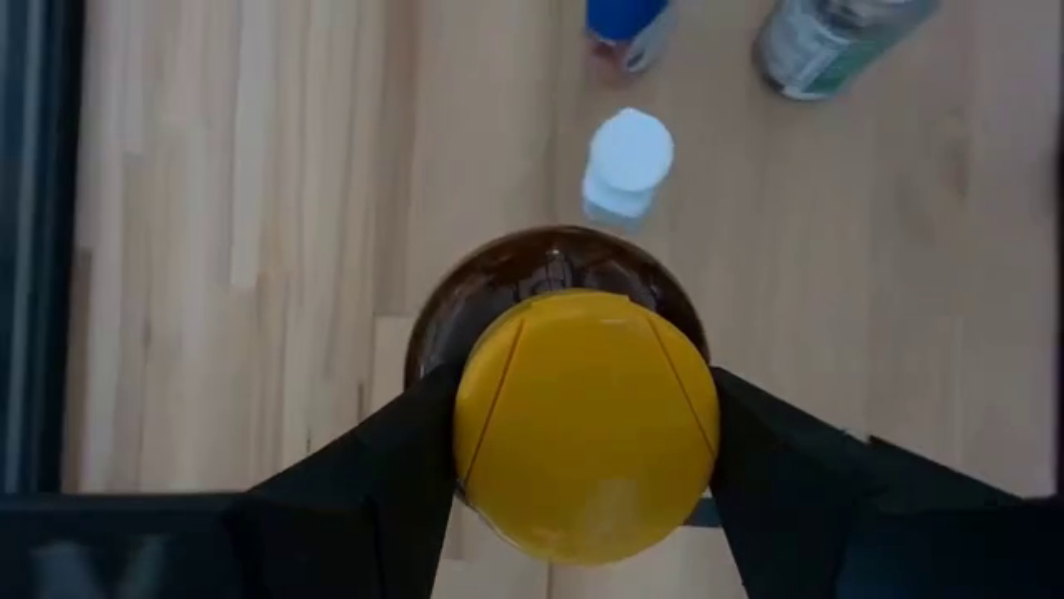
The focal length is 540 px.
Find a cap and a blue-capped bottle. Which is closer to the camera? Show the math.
Cap: at (629, 160), depth ≈ 26.1 cm
Blue-capped bottle: at (629, 47), depth ≈ 29.0 cm
Compare the depths: 26.1 < 29.0
Closer to the camera: cap
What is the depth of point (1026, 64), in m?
0.37
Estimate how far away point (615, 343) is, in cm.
8.8
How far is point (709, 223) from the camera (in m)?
0.34
